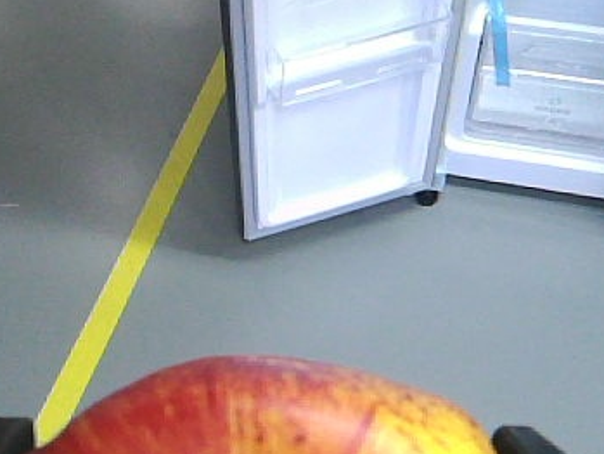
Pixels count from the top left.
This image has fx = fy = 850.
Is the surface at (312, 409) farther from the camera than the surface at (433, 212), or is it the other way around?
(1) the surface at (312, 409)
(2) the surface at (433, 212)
2

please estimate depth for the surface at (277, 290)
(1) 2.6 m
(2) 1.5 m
2

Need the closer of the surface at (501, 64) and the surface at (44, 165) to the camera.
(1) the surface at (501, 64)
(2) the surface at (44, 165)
1

